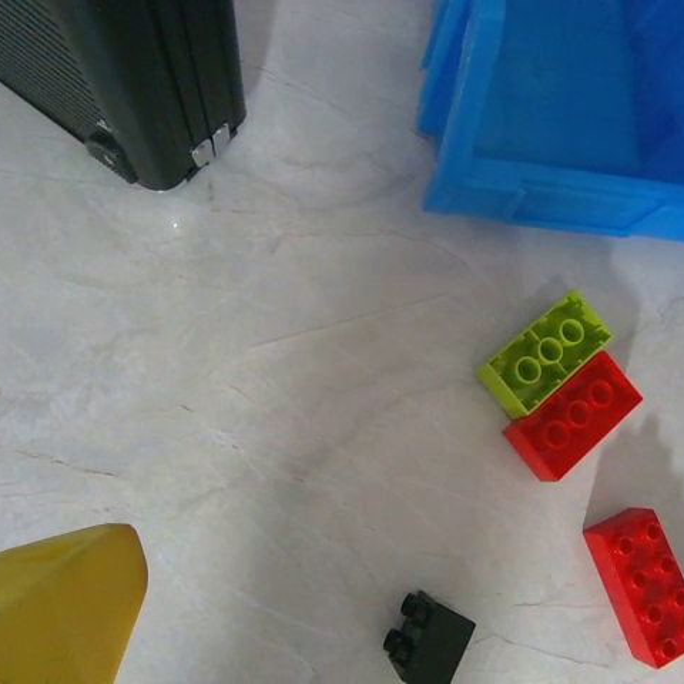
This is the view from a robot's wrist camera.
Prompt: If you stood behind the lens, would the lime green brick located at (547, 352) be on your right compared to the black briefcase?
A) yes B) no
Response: A

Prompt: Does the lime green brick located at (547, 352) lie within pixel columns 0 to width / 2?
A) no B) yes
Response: A

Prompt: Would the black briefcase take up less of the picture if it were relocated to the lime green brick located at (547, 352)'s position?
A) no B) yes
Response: B

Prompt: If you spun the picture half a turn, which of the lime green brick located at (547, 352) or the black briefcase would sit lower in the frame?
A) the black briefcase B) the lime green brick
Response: A

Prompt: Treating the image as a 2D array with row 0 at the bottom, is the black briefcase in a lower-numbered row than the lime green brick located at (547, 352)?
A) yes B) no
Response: B

